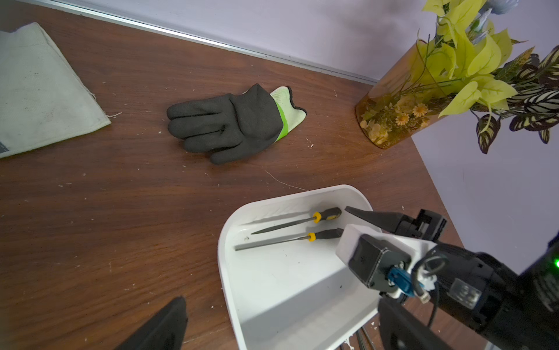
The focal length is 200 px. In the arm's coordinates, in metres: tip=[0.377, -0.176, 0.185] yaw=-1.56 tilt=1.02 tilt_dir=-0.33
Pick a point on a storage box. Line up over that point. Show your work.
Storage box: pixel (223, 266)
Going straight down, the gripper lands at: (227, 298)
Error right in the image ≈ -0.006 m
Error up in the image ≈ 0.025 m
Image right, in the arm's axes = (cos(yaw), sin(yaw)) = (cos(-1.56), sin(-1.56)) = (0.011, -1.000)
Image up, in the arm's axes = (-sin(yaw), cos(yaw)) = (1.000, 0.011)
Move = error right · image right + error up · image up = -0.006 · (0.011, -1.000) + 0.025 · (1.000, 0.011) = (0.025, 0.006) m
New position = tip + move = (0.377, -0.176) + (0.025, 0.006) = (0.402, -0.170) m
Distance to move = √(0.025² + 0.006²) = 0.026 m
Lined up to begin with (within 0.02 m)? 0.026 ≥ 0.02, so no
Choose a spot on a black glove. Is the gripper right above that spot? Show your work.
Black glove: pixel (229, 124)
Going straight down, the gripper lands at: (227, 298)
Error right in the image ≈ -0.012 m
Error up in the image ≈ 0.216 m
Image right, in the arm's axes = (cos(yaw), sin(yaw)) = (cos(-1.56), sin(-1.56)) = (0.011, -1.000)
Image up, in the arm's axes = (-sin(yaw), cos(yaw)) = (1.000, 0.011)
Move = error right · image right + error up · image up = -0.012 · (0.011, -1.000) + 0.216 · (1.000, 0.011) = (0.216, 0.014) m
New position = tip + move = (0.377, -0.176) + (0.216, 0.014) = (0.593, -0.162) m
Distance to move = √(0.216² + 0.014²) = 0.216 m
Lined up (within 0.02 m)? 0.216 ≥ 0.02, so no
